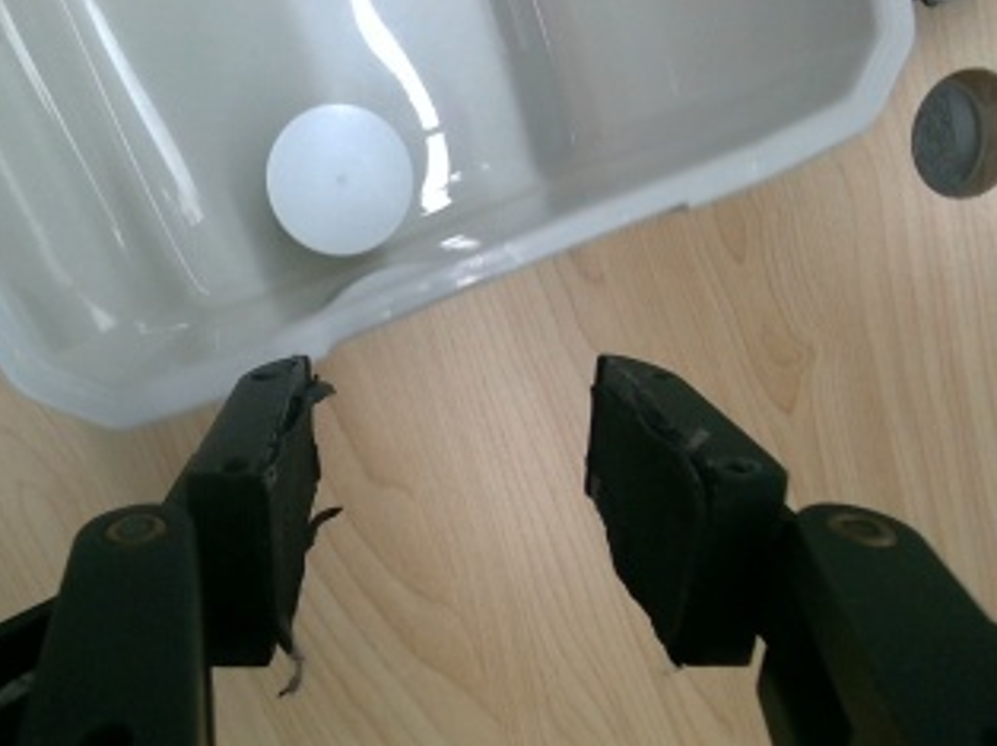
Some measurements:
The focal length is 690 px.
the round white cap at <341, 169> aperture needed	3.9cm.
